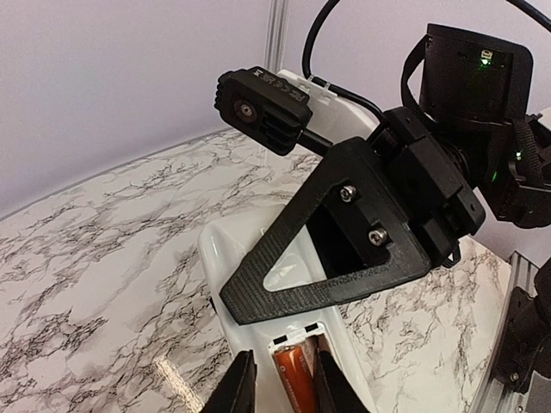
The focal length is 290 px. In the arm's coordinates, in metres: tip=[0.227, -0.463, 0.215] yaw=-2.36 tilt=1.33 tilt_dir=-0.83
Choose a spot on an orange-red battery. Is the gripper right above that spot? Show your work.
Orange-red battery: pixel (289, 360)
Where the gripper would land: (281, 370)
Offset right in the image ≈ 0.004 m
Offset up in the image ≈ 0.004 m
Image right, in the arm's axes = (cos(yaw), sin(yaw)) = (cos(-2.36), sin(-2.36)) = (-0.710, -0.704)
Image up, in the arm's axes = (-sin(yaw), cos(yaw)) = (0.704, -0.710)
Move = offset right × image right + offset up × image up = 0.004 × (-0.710, -0.704) + 0.004 × (0.704, -0.710) = (0.000, -0.006) m
Target = tip + move = (0.227, -0.463) + (0.000, -0.006) = (0.227, -0.469) m
Length of the move = √(0.000² + (-0.006)²) = 0.006 m
Lined up (within 0.02 m)? 0.006 < 0.02, so yes
